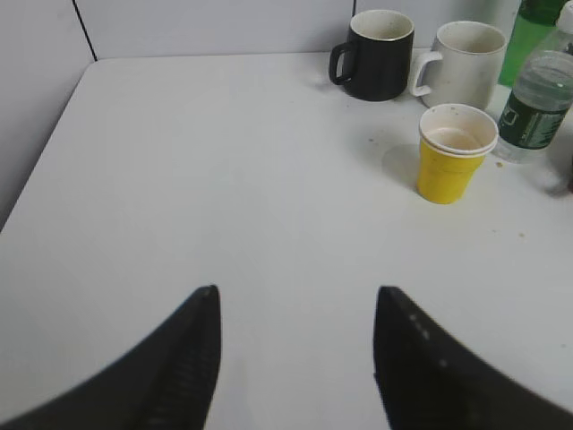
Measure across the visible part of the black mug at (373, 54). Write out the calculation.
True size ≈ 10.3 cm
Endpoints: (332, 49), (410, 59)
Size in pixels = √((410 - 332)² + (59 - 49)²) = 79 px
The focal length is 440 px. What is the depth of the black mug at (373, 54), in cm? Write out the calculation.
Distance from the camera = focal length × true size / size in pixels = 440 × 10.3 / 79 = 57.4 cm
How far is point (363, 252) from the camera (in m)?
0.421
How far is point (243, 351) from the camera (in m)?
0.355
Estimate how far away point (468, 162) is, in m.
0.416
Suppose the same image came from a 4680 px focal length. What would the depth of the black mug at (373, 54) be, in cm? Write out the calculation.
Distance from the camera = focal length × true size / size in pixels = 4680 × 10.3 / 79 = 610.2 cm
